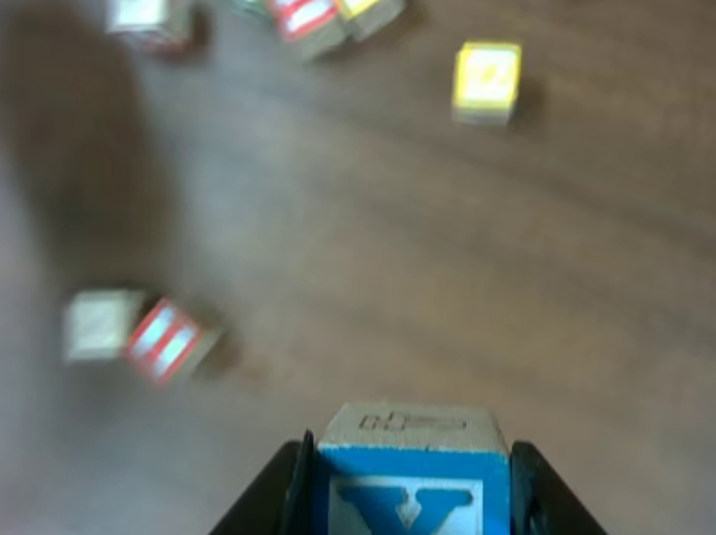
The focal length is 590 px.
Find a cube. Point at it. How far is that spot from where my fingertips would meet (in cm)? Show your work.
Where the fingertips would meet: pixel (412, 471), depth ≈ 9.5 cm
Cube: pixel (412, 483), depth ≈ 8.2 cm
Forward = object depth - fingertip depth = 8.2 - 9.5 = -1.3 cm
Right of the fingertips ≈ 0.0 cm
Down from the fingertips ≈ -0.3 cm
Total distance = √(forward² + right² + down²) = √((-1.3)² + 0.0² + (-0.3)²) = 1.3 cm
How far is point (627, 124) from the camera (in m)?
0.307
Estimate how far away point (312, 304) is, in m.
0.312
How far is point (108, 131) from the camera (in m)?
0.326
